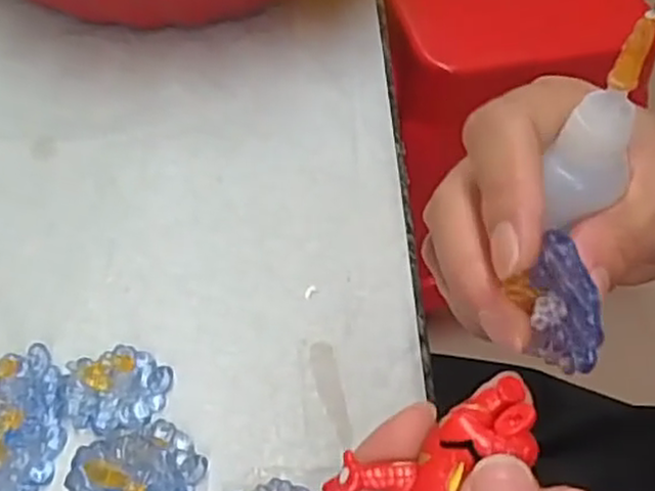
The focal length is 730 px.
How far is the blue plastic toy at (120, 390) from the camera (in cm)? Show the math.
Edge pixels: (66, 390), (170, 390)
Physical span ≈ 3.7 cm
Apparent span = 170 − 66 = 104 px
Distance = focal length × physical span / apparent span = 730 × 3.7 / 104 = 26.0 cm
